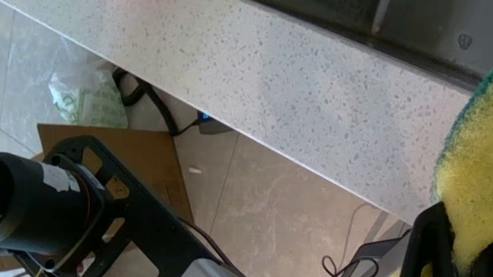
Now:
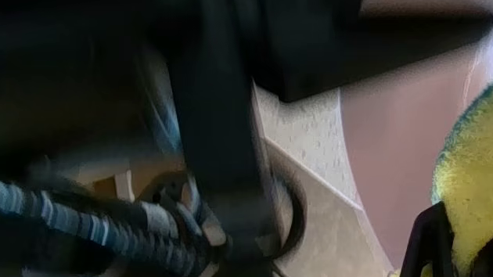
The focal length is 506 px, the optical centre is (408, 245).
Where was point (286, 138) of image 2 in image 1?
[169, 78]
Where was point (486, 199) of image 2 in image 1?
moved
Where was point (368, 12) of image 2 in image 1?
out of view
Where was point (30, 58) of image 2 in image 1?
out of view
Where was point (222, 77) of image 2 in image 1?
out of view
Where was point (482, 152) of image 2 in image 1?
moved
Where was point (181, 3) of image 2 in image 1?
out of view
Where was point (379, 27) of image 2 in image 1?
out of view
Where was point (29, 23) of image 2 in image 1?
out of view
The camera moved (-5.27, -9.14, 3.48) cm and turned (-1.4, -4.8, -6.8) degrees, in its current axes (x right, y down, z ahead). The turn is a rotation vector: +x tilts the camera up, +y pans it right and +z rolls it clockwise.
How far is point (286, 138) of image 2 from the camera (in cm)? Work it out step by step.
In image 1: (169, 78)
Lens distortion: small
With the camera's turn undone = (169, 78) rotated by (1.4, 4.8, 6.8) degrees = (238, 46)
Parallax in y = 46 - 138 = -92 px
Pixels from centre = 46 - 245 = -199 px
Depth = (focal length · move down - pixels from centre · move ahead) / parallax = (506 · (-9.14) - (-199) · 3.48) / (-92) = (-4624.84 - (-692.52)) / (-92) = -3932.32 / (-92) = 42.7 cm
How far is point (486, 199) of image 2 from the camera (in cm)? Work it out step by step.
In image 1: it moved, so can't triangulate
Estimated depth ≈ 12.9 cm
